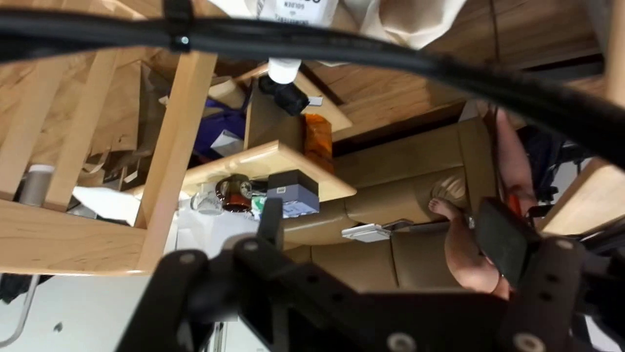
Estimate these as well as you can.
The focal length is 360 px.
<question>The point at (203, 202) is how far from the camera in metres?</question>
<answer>By my estimate, the point at (203, 202) is 1.30 m from the camera.</answer>
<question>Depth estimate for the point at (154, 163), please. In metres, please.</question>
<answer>Relative to the camera, the point at (154, 163) sits at a depth of 0.49 m.</answer>
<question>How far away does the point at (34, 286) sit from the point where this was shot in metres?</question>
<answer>The point at (34, 286) appears at a camera distance of 3.64 m.</answer>
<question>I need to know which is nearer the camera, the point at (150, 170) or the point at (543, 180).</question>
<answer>Checking the point at (150, 170) against the point at (543, 180), the one with less depth is the point at (150, 170).</answer>
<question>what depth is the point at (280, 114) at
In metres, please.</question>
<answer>The depth at the point at (280, 114) is 1.34 m.</answer>
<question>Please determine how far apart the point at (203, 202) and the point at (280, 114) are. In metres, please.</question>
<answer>The estimated distance from the point at (280, 114) to the point at (203, 202) is 0.43 m.</answer>
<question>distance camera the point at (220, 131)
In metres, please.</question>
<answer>Seen from the camera, the point at (220, 131) lies at a depth of 1.33 m.</answer>
